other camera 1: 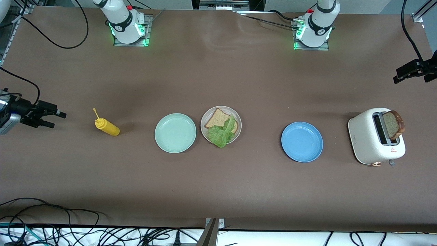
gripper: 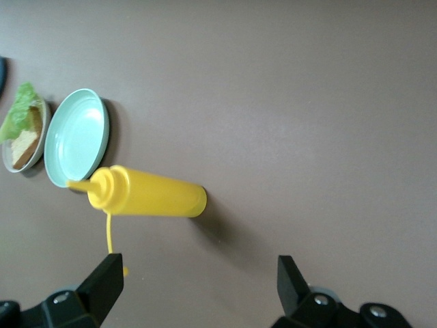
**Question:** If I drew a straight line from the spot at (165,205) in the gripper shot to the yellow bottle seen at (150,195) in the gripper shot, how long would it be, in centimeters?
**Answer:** roughly 2.8 centimeters

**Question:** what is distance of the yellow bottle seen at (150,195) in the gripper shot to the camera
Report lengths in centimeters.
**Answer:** About 26.8 centimeters from the camera.

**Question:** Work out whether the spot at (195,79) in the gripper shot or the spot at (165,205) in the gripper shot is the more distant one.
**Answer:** Farther: the spot at (195,79) in the gripper shot

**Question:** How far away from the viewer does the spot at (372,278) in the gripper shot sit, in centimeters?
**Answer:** Close to 24.8 centimeters.

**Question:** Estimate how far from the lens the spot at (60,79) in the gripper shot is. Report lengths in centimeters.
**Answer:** Looks like 63.0 centimeters.

